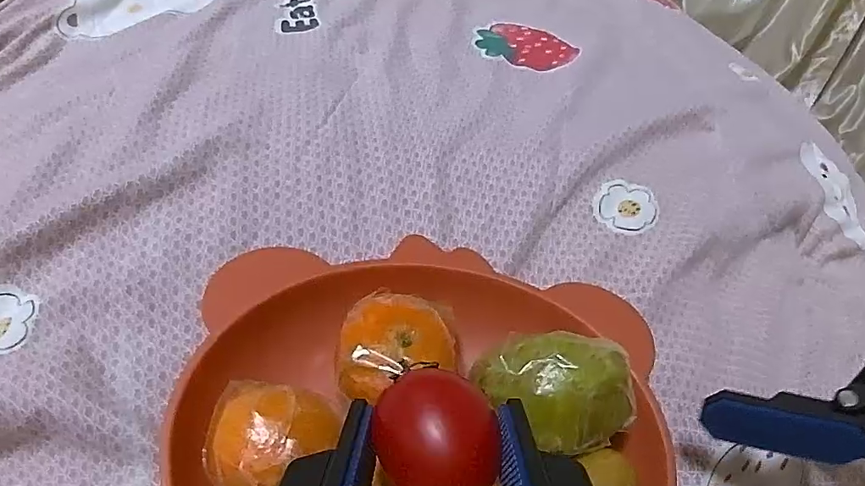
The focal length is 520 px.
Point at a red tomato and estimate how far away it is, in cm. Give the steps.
Position in the image: (434, 439)
Opposite edges: (380, 466), (492, 410)
Apparent size = √((492 − 380)² + (466 − 410)²) = 125 px
Actual size ≈ 2.7 cm
Depth = focal length × actual size / apparent size = 520 × 2.7 / 125 = 11.2 cm
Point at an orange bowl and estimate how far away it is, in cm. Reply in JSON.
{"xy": [263, 319], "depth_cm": 16.3}
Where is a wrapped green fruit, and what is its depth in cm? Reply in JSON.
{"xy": [552, 378], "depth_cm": 14.6}
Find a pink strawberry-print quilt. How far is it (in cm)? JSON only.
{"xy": [179, 133], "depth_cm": 20.3}
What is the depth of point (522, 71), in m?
0.286
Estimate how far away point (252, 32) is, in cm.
26.4
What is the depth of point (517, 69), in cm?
28.5
